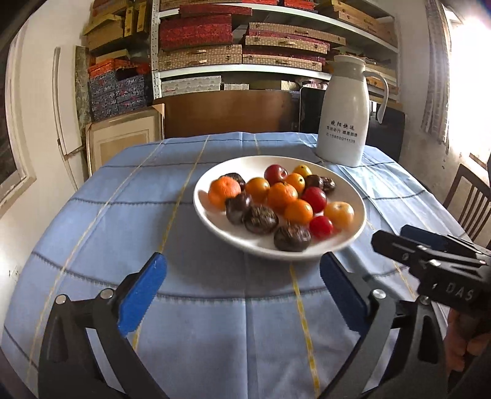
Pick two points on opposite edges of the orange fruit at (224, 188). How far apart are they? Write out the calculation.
True size ≈ 4.5 cm
Opposite edges: (211, 203), (233, 179)
Size in the image = √((233 − 211)² + (203 − 179)²) = 33 px
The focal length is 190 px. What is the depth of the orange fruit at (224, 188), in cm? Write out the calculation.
Distance from the camera = focal length × true size ÷ size in the image = 190 × 4.5 ÷ 33 = 25.9 cm
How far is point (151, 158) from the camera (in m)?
0.471
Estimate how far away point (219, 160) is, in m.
0.449
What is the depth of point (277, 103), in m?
1.078
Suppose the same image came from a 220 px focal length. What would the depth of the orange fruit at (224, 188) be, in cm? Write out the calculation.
Distance from the camera = focal length × true size ÷ size in the image = 220 × 4.5 ÷ 33 = 30.0 cm
